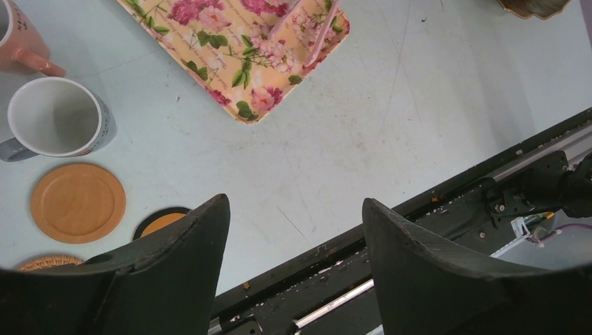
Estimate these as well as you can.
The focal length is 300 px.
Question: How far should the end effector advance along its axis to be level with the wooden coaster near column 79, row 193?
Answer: 10.7 centimeters

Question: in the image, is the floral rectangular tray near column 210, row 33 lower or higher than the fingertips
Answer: higher

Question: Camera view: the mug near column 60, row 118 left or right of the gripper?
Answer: left

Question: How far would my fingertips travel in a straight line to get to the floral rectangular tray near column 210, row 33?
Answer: 30.9 centimeters

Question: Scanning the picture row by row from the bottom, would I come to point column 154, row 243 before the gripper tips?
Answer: yes

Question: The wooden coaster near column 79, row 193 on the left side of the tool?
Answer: yes

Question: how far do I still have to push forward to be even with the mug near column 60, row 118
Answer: 14.8 centimeters

